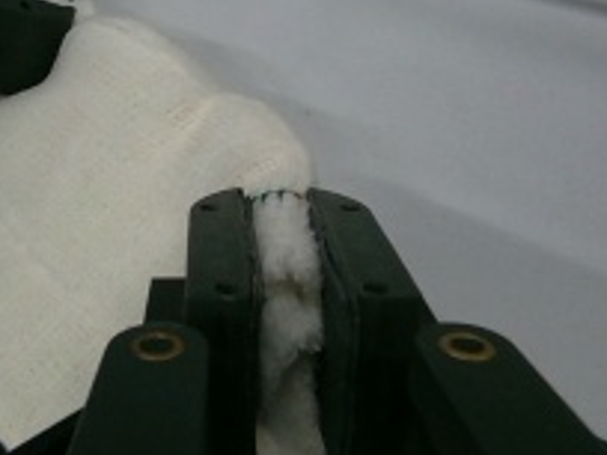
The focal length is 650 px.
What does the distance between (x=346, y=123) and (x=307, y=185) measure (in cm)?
3.9

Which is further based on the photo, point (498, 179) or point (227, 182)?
point (498, 179)

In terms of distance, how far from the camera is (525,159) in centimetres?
12.2

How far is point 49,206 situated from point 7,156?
2.7 centimetres

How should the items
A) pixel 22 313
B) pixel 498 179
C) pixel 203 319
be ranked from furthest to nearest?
pixel 498 179 → pixel 22 313 → pixel 203 319

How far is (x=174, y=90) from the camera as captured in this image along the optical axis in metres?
0.110

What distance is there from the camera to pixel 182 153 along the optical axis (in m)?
0.103

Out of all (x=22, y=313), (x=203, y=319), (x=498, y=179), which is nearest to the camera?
(x=203, y=319)

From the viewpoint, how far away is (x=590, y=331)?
0.107 m

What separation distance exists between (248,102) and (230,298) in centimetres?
4.6

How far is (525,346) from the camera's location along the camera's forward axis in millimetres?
108

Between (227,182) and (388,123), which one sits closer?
(227,182)

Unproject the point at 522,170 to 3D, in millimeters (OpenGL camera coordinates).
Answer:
(38, 10, -121)

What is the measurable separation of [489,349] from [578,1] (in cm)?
9.4

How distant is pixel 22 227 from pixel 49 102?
0.129ft

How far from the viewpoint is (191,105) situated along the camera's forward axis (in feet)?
0.353

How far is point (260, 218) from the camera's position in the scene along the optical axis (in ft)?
0.305

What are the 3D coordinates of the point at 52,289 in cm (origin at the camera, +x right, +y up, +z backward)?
(-3.9, -1.0, -9.6)

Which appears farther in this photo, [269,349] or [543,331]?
[543,331]

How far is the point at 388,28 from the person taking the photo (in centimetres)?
14.2

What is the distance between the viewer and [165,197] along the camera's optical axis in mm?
99

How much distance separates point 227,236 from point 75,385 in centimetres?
3.1

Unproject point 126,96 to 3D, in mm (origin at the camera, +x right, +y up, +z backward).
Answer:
(-32, 24, -113)
